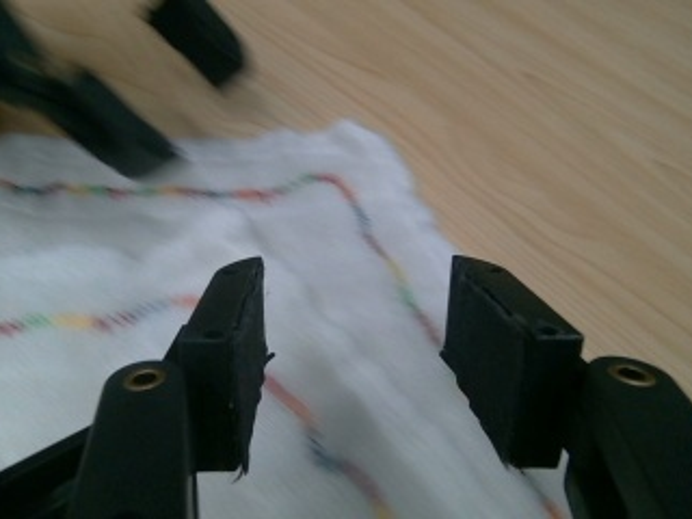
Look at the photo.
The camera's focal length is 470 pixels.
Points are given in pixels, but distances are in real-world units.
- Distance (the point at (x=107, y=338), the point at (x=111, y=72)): 14.0 cm
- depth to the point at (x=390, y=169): 20.2 cm
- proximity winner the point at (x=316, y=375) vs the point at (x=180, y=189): the point at (x=316, y=375)
